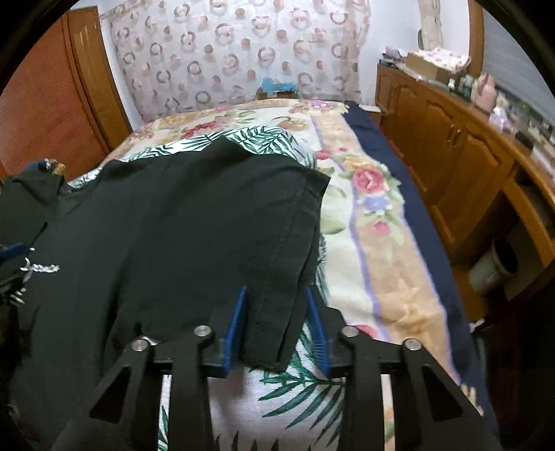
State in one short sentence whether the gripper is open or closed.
The gripper is open.
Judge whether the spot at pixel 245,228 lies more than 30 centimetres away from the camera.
No.
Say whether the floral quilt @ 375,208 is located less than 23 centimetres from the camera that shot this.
No.
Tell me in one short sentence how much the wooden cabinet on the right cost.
I can't tell from the photo how much the cabinet cost.
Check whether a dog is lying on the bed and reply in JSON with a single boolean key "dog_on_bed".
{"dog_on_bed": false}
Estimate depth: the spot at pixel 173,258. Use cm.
Approximately 16.3 centimetres.
